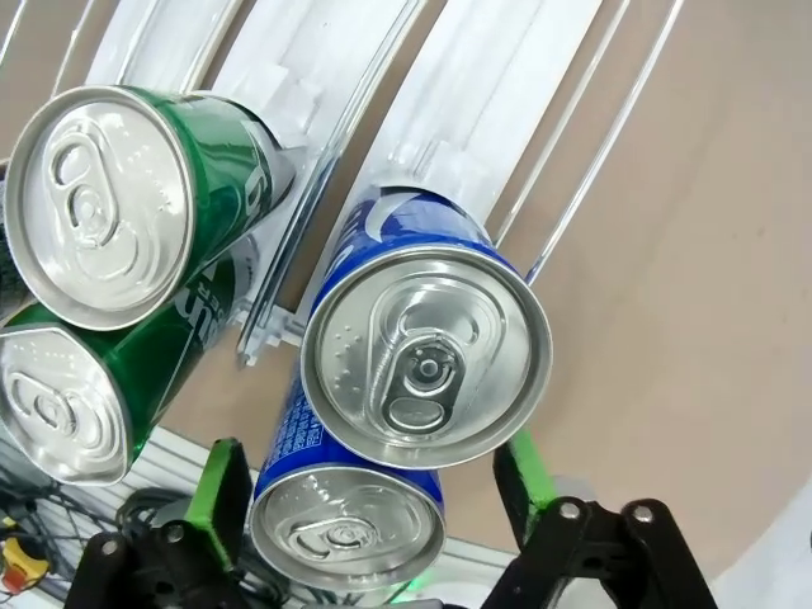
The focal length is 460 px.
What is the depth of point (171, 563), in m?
0.08
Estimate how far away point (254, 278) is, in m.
0.21
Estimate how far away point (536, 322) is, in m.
0.09
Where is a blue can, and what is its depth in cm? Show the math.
Pixel: (426, 345)
Edges: (317, 296), (548, 379)
Size in pixels = √((548 − 317)² + (379 − 296)²) = 245 px
Real size ≈ 5.0 cm
Depth = focal length × real size / size in pixels = 460 × 5.0 / 245 = 9.4 cm
